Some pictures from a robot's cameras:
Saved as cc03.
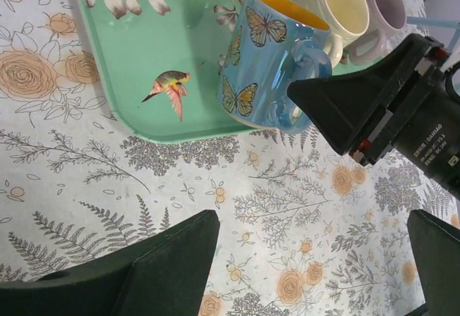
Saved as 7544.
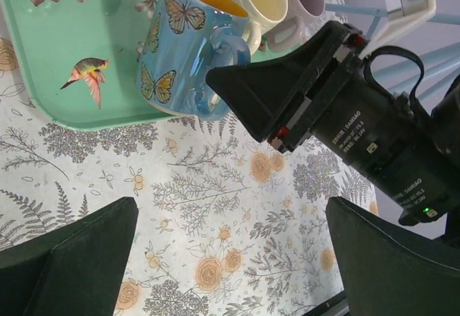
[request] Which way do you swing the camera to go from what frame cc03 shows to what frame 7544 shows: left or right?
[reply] right
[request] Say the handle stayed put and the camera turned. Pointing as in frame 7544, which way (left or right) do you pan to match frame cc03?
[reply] left
